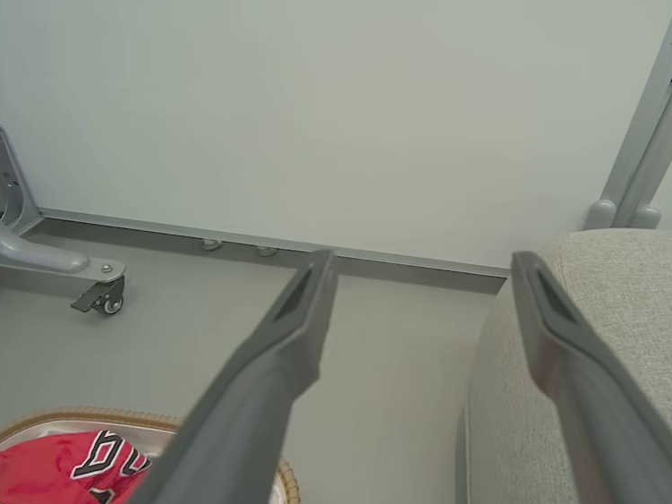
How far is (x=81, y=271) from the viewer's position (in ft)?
2.382

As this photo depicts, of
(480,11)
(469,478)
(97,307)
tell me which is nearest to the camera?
(469,478)

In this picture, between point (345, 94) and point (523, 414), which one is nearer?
point (523, 414)

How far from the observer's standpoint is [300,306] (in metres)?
0.093

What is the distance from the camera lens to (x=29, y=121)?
0.735 metres

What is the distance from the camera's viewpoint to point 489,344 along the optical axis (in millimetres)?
414

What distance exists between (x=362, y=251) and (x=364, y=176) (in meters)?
0.144

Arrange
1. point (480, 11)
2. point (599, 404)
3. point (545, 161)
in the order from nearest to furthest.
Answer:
point (599, 404) < point (480, 11) < point (545, 161)

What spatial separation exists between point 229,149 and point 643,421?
0.691m

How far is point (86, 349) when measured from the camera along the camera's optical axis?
69.9cm

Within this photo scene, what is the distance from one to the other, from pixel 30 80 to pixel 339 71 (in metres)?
0.461

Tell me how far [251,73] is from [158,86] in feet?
0.467

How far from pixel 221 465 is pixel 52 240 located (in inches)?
38.57

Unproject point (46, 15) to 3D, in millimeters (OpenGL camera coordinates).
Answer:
(-388, 319, -623)

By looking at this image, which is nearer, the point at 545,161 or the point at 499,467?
the point at 499,467

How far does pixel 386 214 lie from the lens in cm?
70.4

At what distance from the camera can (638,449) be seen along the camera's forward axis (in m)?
0.056

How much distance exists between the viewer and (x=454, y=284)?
79.8 cm

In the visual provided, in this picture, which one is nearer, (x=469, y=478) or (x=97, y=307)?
(x=469, y=478)

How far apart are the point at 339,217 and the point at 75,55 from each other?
43.8 cm

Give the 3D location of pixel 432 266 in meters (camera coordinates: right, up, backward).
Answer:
(0.169, -0.026, -0.749)

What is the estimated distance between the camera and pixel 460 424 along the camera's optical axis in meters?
0.581

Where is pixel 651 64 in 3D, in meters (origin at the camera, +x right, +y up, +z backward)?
(0.401, 0.239, -0.485)
